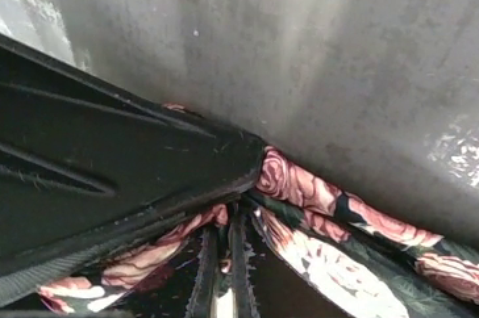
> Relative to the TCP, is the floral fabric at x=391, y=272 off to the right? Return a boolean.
True
